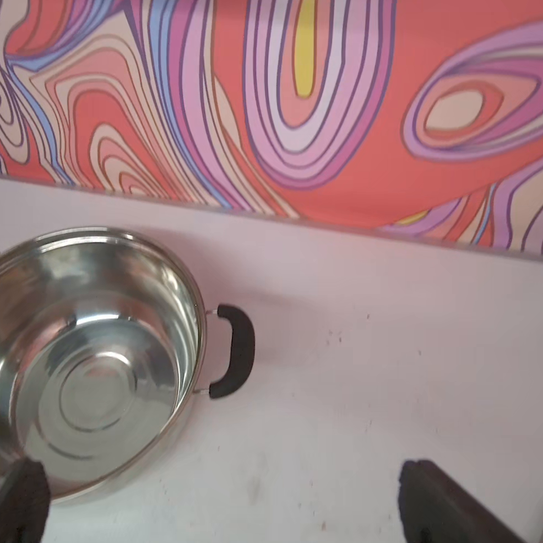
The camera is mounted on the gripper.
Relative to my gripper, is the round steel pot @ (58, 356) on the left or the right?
left

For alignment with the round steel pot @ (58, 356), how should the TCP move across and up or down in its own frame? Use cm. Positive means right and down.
-21.3, 20.2

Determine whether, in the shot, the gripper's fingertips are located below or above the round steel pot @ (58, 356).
below

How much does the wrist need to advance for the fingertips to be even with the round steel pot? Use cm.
29.9

